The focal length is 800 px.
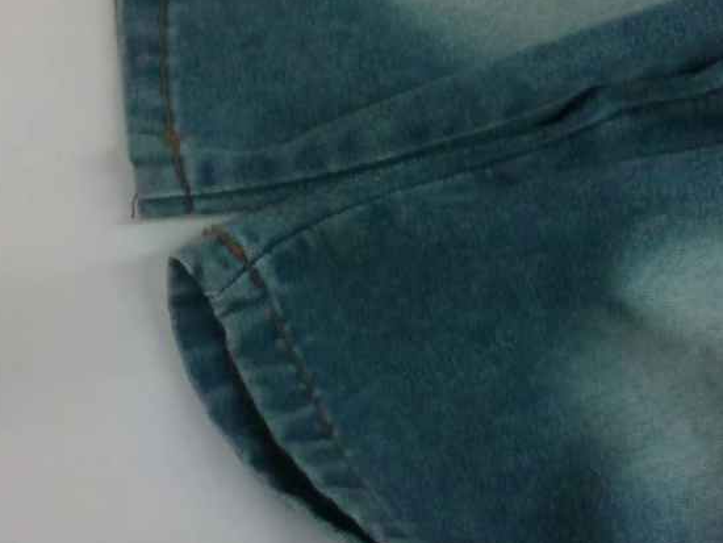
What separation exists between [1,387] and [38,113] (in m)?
0.089

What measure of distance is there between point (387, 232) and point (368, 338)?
0.031m

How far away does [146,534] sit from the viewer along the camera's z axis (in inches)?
8.98

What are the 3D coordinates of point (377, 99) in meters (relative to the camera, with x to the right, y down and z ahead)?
(0.005, -0.055, 0.259)

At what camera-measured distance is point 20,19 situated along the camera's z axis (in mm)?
271

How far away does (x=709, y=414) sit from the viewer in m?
0.224

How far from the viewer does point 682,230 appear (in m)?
0.222

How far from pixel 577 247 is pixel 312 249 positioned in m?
0.074

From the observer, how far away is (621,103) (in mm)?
235

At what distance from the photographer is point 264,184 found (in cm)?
23.9

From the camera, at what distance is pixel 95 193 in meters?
0.255

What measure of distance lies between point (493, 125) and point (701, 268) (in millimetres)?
69

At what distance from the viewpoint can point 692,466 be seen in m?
0.222

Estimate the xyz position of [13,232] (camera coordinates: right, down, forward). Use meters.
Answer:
(-0.109, -0.012, 0.252)

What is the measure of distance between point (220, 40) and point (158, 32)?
0.021 meters

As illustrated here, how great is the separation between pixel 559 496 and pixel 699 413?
0.147 ft

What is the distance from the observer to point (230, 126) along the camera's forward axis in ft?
0.841

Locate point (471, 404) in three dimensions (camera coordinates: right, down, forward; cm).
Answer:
(3.1, 3.8, 22.9)
